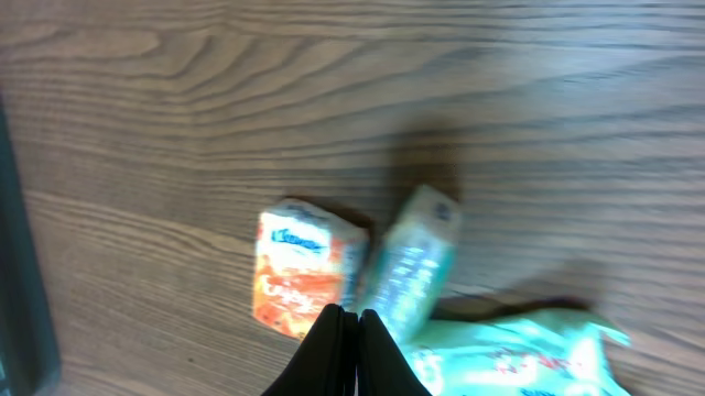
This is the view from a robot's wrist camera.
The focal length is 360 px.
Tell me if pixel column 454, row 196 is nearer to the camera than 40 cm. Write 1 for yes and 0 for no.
1
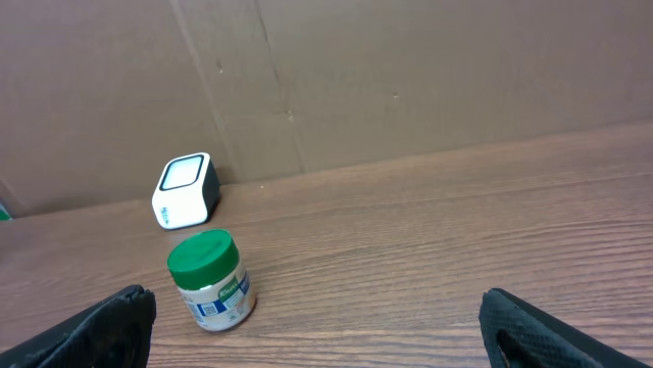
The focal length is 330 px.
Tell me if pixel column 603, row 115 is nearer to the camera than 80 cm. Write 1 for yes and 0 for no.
1
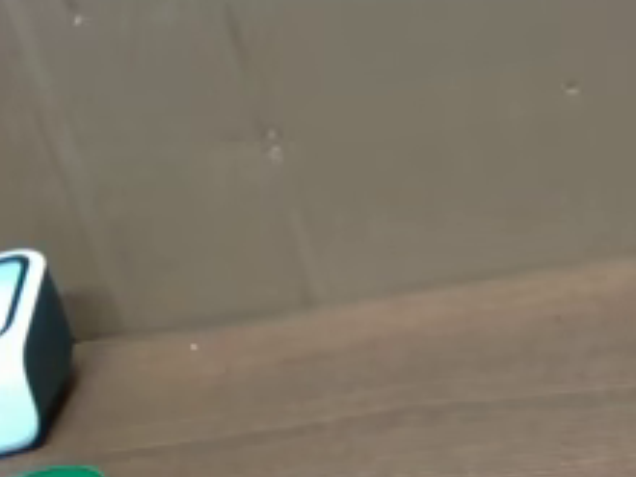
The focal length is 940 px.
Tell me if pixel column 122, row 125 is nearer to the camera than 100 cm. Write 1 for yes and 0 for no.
1
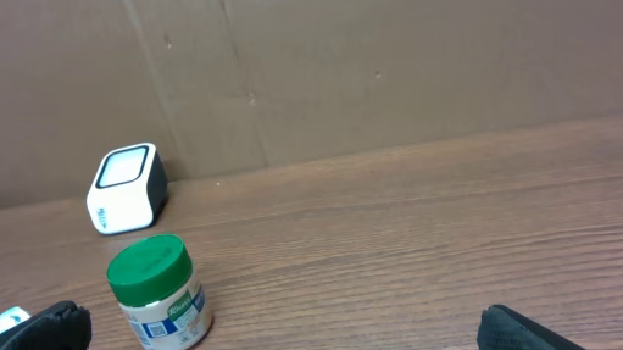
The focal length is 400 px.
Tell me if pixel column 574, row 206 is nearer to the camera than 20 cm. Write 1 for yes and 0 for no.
0
